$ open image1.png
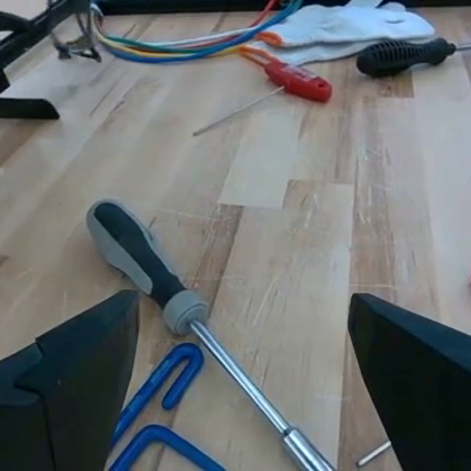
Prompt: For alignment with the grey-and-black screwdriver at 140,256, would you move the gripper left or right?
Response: left

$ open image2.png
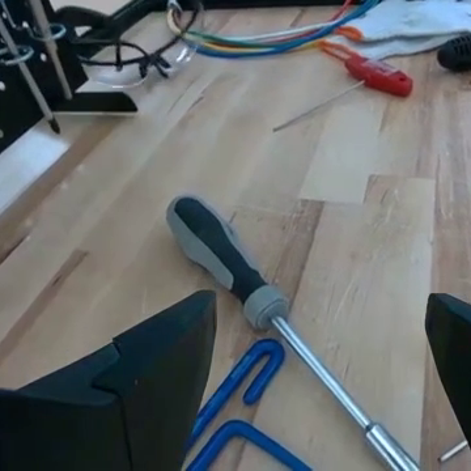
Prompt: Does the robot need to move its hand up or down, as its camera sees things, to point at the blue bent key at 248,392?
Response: down

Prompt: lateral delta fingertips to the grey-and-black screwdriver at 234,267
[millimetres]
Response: left by 37 mm

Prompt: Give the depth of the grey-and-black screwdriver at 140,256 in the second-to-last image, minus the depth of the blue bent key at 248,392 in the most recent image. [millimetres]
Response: 40 mm

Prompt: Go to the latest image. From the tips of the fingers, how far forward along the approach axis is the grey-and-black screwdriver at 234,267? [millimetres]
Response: approx. 113 mm

